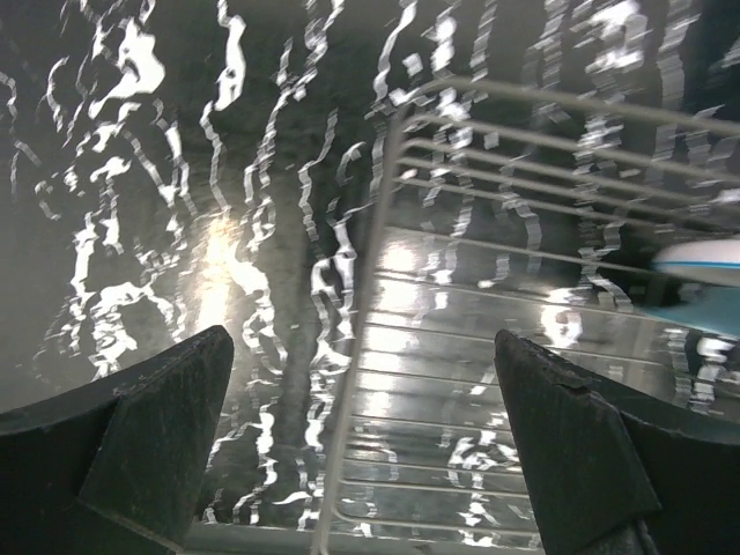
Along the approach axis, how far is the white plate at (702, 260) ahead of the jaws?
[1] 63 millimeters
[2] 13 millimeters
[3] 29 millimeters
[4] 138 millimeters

1

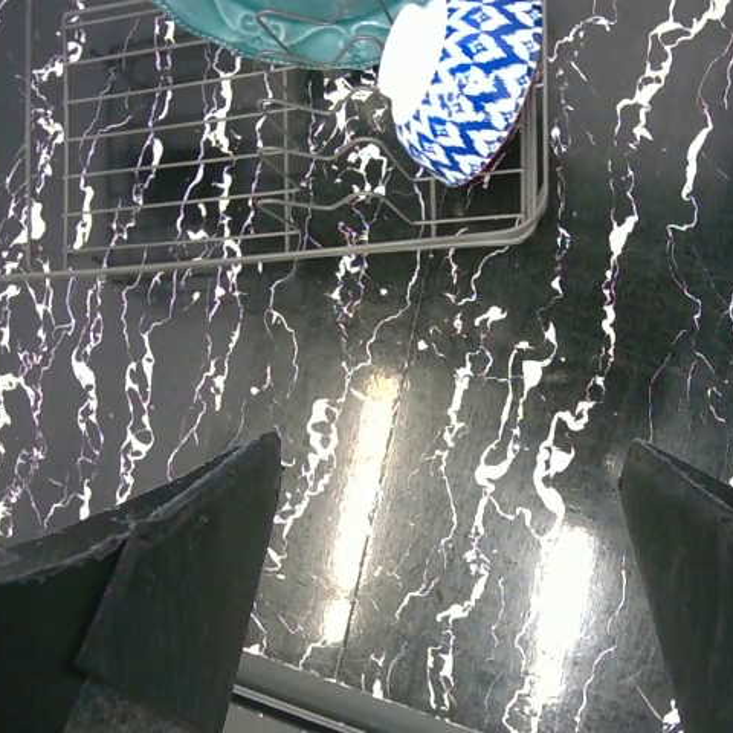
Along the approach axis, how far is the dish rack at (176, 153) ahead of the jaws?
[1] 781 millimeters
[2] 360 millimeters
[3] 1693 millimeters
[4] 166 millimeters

2

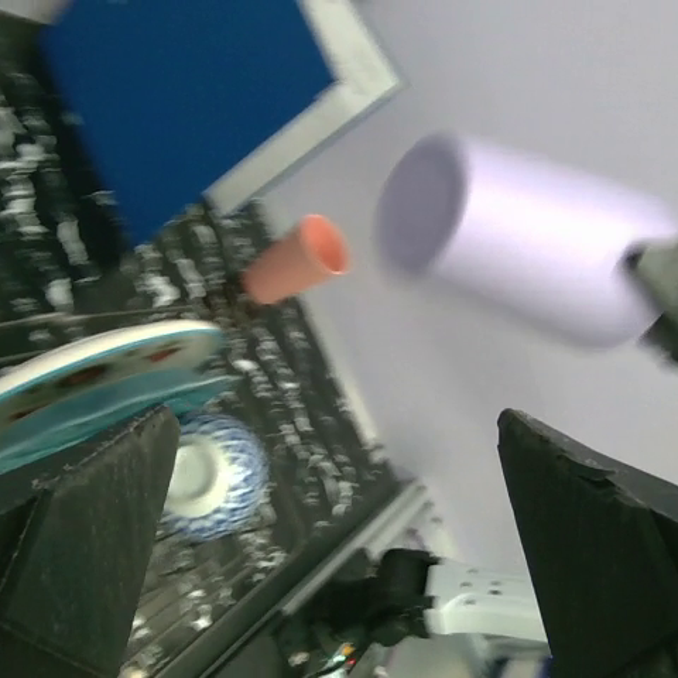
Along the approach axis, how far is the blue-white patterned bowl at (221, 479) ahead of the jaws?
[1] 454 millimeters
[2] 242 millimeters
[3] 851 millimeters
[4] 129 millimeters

4

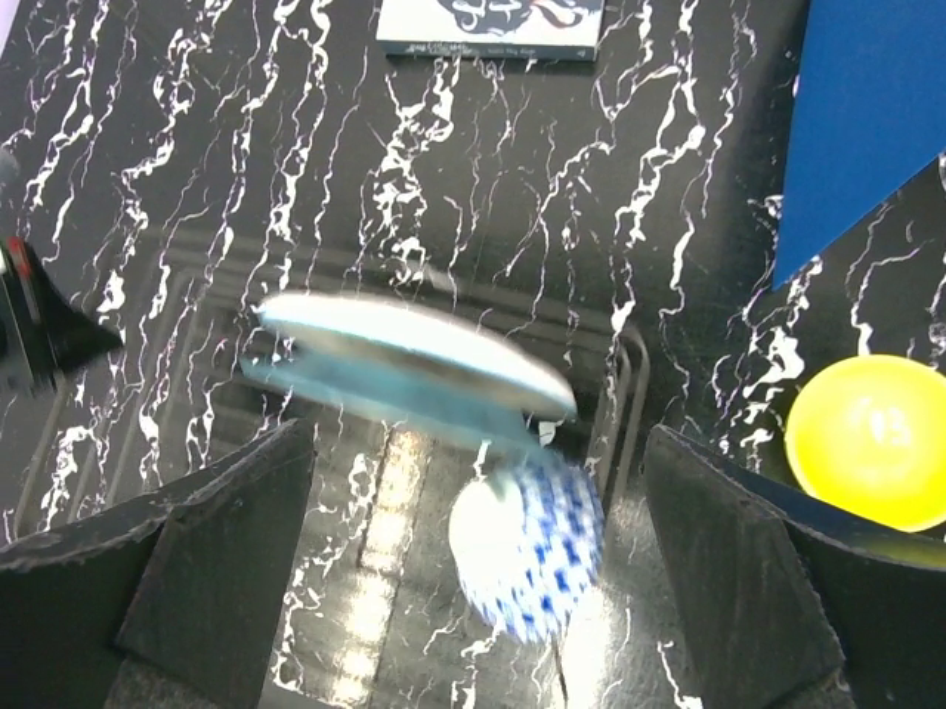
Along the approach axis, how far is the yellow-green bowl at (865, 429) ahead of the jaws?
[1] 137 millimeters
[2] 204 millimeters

1

